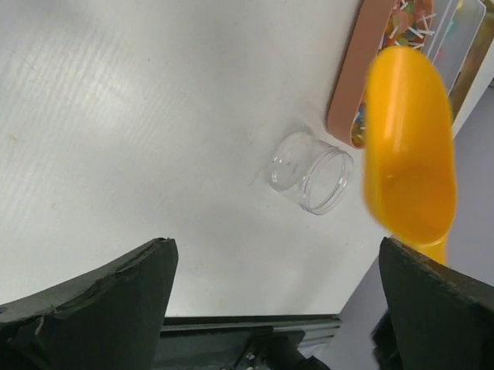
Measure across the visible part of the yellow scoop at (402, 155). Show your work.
Physical size ≈ 5.4 cm
Edge pixels: (365, 155), (454, 155)
Size in the image = 454 - 365 = 89 px
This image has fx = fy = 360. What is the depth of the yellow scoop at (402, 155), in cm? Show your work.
Depth = focal length * physical size / size in the image = 360 * 5.4 / 89 = 21.8 cm
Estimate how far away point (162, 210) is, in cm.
34.5
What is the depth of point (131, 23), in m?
0.246
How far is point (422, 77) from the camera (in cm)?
20.9
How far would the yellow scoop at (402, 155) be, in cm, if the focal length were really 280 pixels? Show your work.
Depth = focal length * physical size / size in the image = 280 * 5.4 / 89 = 17.0 cm
